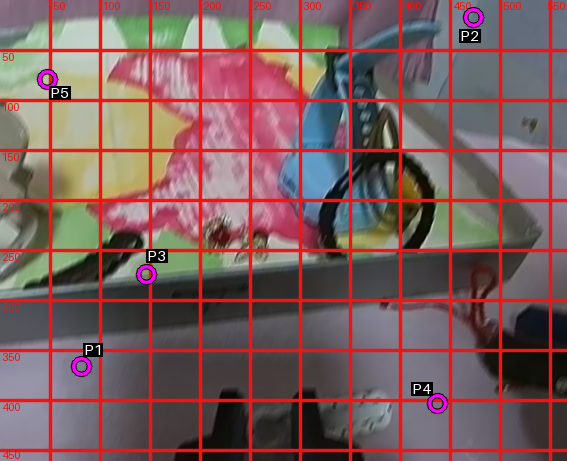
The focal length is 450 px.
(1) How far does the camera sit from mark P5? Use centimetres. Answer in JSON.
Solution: {"answer_cm": 26.1}
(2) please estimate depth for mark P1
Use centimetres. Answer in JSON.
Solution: {"answer_cm": 12.8}
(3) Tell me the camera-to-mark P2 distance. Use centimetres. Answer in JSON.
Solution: {"answer_cm": 123.5}
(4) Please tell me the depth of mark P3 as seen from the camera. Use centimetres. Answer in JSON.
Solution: {"answer_cm": 16.0}
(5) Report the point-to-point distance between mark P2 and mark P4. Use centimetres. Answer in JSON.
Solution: {"answer_cm": 143.0}
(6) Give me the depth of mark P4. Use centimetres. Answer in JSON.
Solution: {"answer_cm": 15.1}
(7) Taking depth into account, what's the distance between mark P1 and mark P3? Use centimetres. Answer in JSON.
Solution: {"answer_cm": 4.4}
